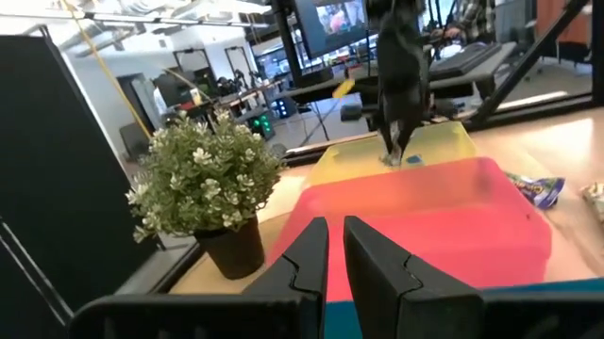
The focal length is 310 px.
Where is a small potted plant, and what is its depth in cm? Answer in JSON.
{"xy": [198, 194], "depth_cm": 35.2}
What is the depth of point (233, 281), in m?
0.425
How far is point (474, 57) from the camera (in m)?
1.046
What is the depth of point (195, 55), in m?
4.635
